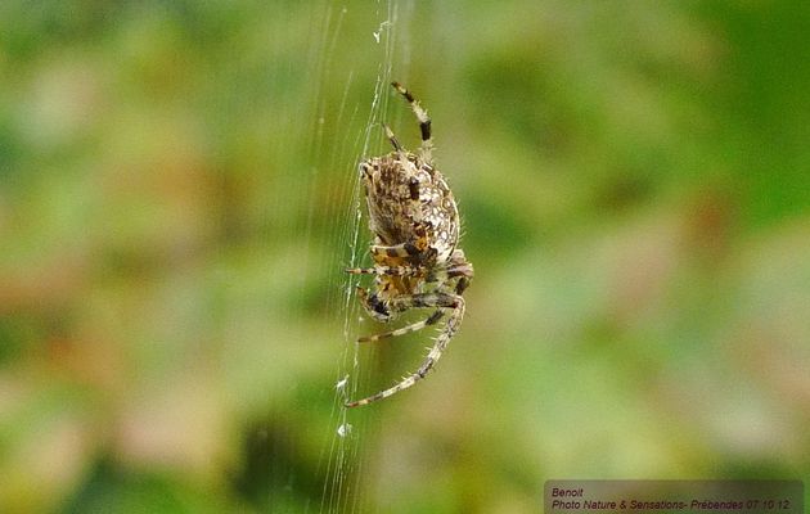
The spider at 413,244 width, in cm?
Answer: 1.1 cm
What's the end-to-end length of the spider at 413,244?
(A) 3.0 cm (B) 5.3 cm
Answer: (A) 3.0 cm
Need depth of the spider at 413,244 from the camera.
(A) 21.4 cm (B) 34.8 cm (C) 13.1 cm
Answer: (C) 13.1 cm
